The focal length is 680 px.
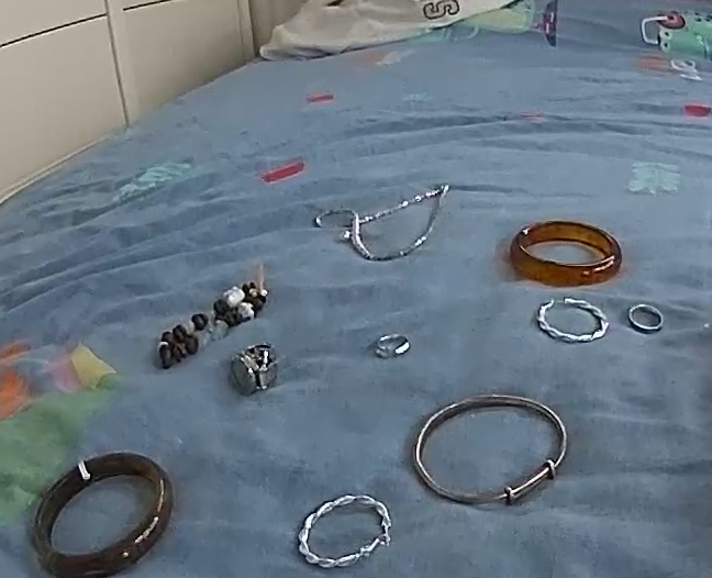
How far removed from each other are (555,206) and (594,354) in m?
0.214

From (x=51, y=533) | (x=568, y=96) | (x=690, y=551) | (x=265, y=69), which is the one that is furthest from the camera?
(x=265, y=69)

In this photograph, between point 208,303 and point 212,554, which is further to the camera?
point 208,303

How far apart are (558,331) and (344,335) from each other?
123 mm

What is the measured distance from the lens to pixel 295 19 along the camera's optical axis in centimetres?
165.3

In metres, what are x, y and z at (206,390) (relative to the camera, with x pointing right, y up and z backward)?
(-0.085, -0.055, -0.372)

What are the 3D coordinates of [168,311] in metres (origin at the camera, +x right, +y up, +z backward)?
(-0.128, -0.012, -0.453)

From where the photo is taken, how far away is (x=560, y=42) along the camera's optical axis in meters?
1.333

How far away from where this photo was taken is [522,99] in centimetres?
89.0

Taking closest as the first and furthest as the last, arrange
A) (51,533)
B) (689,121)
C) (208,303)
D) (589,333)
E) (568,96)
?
(51,533) < (589,333) < (208,303) < (689,121) < (568,96)

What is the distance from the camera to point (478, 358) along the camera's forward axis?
352mm

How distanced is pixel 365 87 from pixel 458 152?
445 mm

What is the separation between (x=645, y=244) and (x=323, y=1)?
1431 millimetres

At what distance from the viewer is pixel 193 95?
1.298 m

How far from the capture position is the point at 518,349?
1.162 ft

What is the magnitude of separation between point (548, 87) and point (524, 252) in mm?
617

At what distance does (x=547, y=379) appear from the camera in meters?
0.327

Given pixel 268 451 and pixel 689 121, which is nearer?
pixel 268 451

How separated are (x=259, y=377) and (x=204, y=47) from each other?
180.9 centimetres

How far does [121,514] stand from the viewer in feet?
0.973

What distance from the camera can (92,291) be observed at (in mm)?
500

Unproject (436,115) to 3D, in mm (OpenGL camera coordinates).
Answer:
(95, 217, -820)

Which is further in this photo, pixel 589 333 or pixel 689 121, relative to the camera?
pixel 689 121
